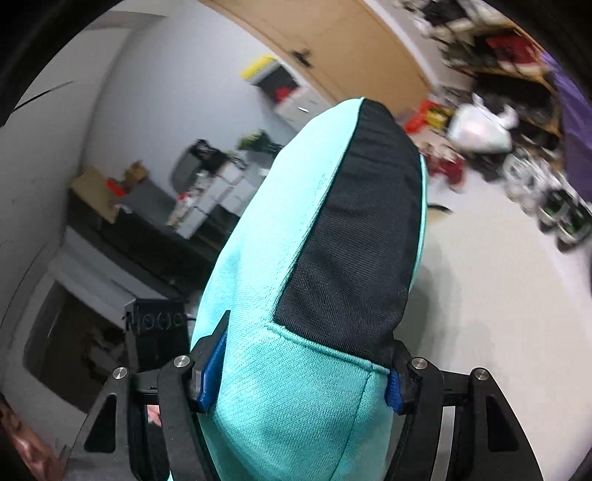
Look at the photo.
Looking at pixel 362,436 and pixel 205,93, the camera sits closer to pixel 362,436.
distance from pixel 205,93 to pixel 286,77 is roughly 0.835 meters
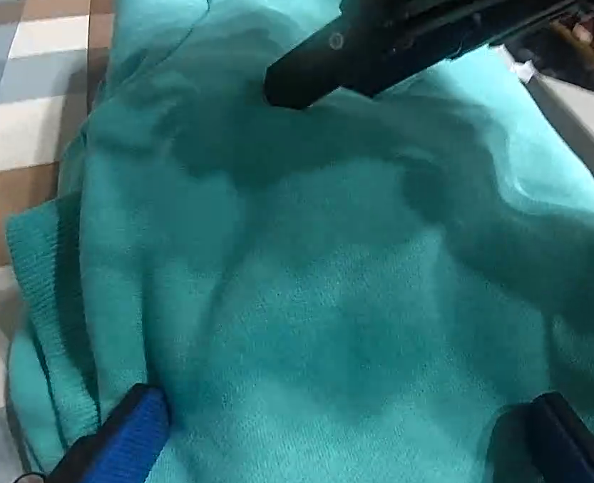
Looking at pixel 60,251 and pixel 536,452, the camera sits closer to pixel 536,452.
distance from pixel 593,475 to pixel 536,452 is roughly 0.029 meters
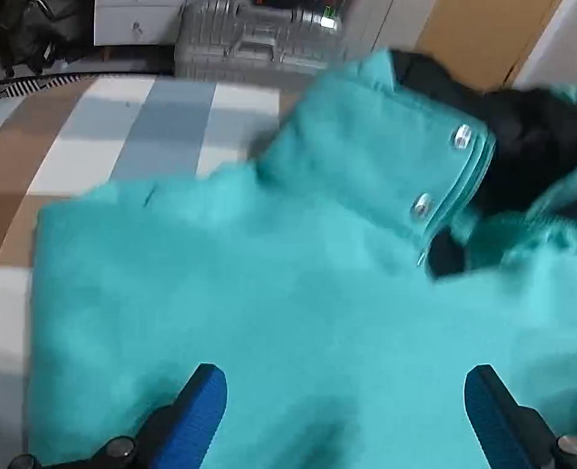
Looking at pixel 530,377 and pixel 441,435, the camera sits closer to pixel 441,435.
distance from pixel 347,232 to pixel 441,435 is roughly 0.121 meters
